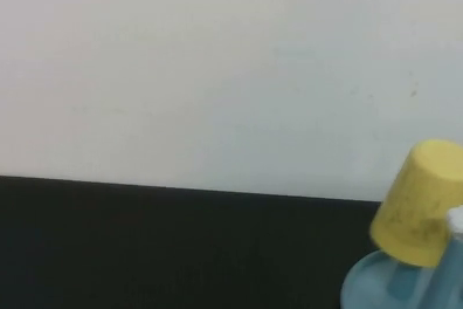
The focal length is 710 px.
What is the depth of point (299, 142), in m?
0.691
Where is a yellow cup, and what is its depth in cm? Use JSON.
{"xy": [435, 182], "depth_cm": 54.7}
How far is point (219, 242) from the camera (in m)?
0.648
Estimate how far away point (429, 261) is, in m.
0.587
